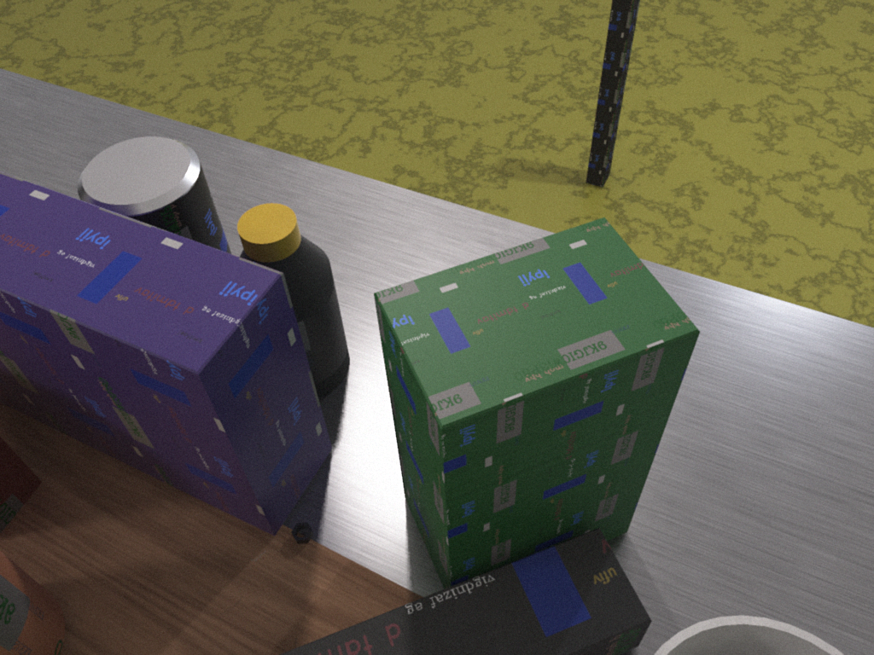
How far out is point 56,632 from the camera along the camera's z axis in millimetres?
364

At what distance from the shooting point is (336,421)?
453 millimetres

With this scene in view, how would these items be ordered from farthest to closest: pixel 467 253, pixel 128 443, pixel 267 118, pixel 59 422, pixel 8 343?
pixel 267 118 → pixel 467 253 → pixel 59 422 → pixel 128 443 → pixel 8 343

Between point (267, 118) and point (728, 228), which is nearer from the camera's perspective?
point (728, 228)

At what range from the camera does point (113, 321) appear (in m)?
0.310

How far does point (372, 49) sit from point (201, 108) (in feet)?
1.854

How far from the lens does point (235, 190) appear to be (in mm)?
590

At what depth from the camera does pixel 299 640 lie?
0.371m

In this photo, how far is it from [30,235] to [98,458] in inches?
5.97

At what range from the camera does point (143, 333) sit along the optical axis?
0.306 meters

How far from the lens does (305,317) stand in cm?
40.8

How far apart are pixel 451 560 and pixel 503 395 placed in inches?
4.41

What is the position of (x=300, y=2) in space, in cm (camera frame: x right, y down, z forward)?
(-46.3, -110.7, 259.8)

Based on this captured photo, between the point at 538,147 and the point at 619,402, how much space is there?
1.846m

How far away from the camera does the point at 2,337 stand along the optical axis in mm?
371

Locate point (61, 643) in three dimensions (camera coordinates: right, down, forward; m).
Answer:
(-0.180, 0.152, 0.367)

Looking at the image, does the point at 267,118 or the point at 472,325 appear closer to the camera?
the point at 472,325
